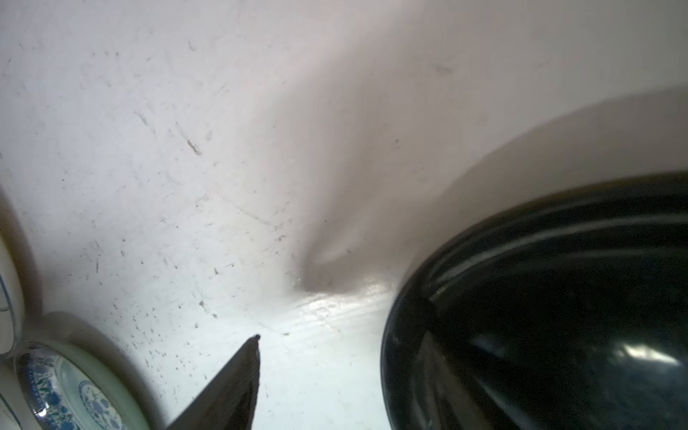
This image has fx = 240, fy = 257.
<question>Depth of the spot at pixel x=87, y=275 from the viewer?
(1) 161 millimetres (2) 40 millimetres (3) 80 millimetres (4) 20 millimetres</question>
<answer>(1)</answer>
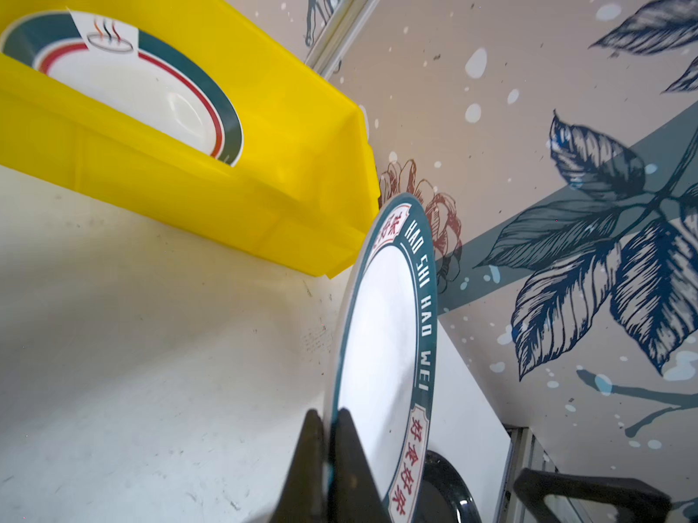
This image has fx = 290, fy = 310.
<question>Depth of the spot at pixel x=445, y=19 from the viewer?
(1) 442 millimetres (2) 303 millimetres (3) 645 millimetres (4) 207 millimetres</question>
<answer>(1)</answer>
